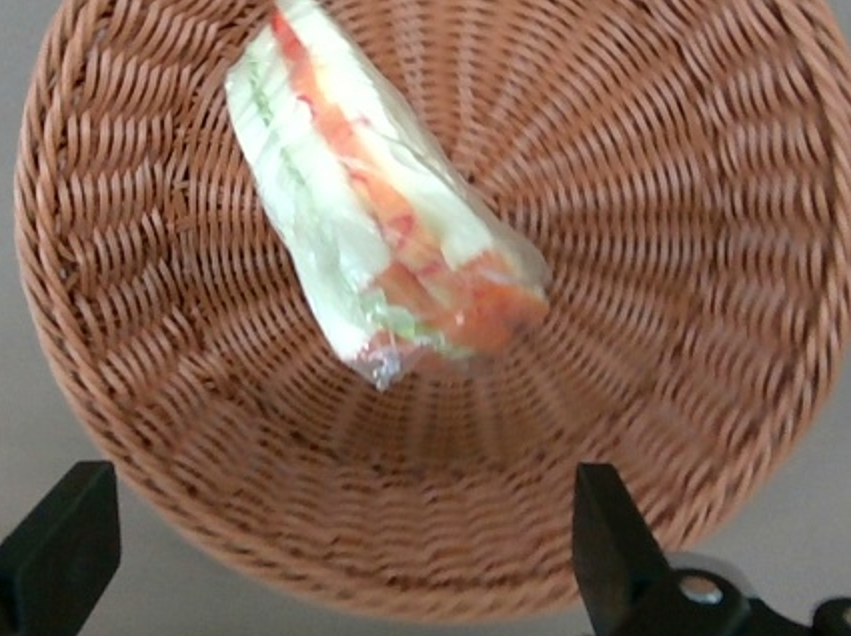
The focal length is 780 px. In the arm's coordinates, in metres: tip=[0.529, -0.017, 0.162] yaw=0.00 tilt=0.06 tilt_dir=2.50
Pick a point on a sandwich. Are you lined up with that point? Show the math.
Sandwich: at (375, 207)
Where the gripper would land: (396, 300)
Error right in the picture ≈ 0.002 m
Error up in the picture ≈ 0.052 m
Picture right, in the arm's axes = (cos(yaw), sin(yaw)) = (cos(0.00), sin(0.00)) = (1.000, 0.000)
Picture up, in the arm's axes = (-sin(yaw), cos(yaw)) = (0.000, 1.000)
Move = error right × picture right + error up × picture up = 0.002 × (1.000, 0.000) + 0.052 × (0.000, 1.000) = (0.002, 0.052) m
New position = tip + move = (0.529, -0.017) + (0.002, 0.052) = (0.531, 0.035) m
Distance to move = √(0.002² + 0.052²) = 0.052 m
Lined up (within 0.02 m)? 0.052 ≥ 0.02, so no
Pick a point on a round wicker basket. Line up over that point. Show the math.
Round wicker basket: at (127, 37)
Where the gripper would land: (396, 300)
Error right in the picture ≈ -0.090 m
Error up in the picture ≈ 0.105 m
Picture right, in the arm's axes = (cos(yaw), sin(yaw)) = (cos(0.00), sin(0.00)) = (1.000, 0.000)
Picture up, in the arm's axes = (-sin(yaw), cos(yaw)) = (0.000, 1.000)
Move = error right × picture right + error up × picture up = -0.090 × (1.000, 0.000) + 0.105 × (0.000, 1.000) = (-0.090, 0.105) m
New position = tip + move = (0.529, -0.017) + (-0.090, 0.105) = (0.439, 0.088) m
Distance to move = √((-0.090)² + 0.105²) = 0.138 m
Already lined up (within 0.02 m)? 0.138 ≥ 0.02, so no
